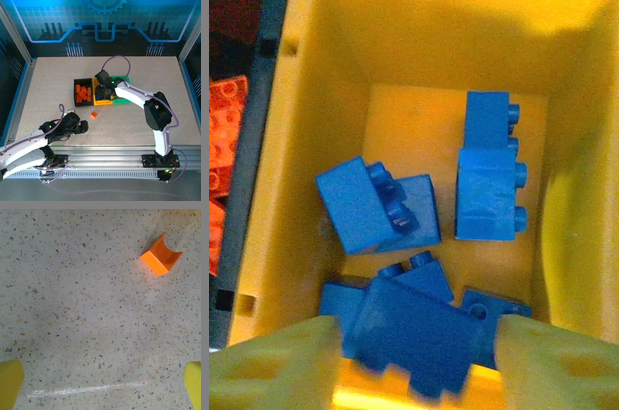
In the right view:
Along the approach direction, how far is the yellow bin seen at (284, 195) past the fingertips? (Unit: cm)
3.4cm
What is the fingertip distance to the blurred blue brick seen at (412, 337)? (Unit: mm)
2mm
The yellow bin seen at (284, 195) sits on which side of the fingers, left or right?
left
